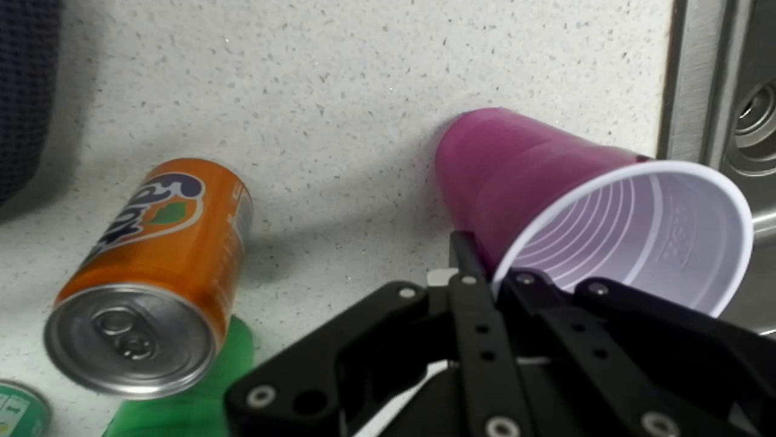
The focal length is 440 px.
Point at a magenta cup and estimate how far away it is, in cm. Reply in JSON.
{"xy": [596, 204], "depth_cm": 19.5}
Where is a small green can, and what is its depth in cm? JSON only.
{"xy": [25, 410], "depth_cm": 27.9}
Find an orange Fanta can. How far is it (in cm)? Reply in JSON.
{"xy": [136, 325], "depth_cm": 15.1}
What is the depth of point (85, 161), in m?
0.223
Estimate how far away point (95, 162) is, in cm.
22.4
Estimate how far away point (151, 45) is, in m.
0.199
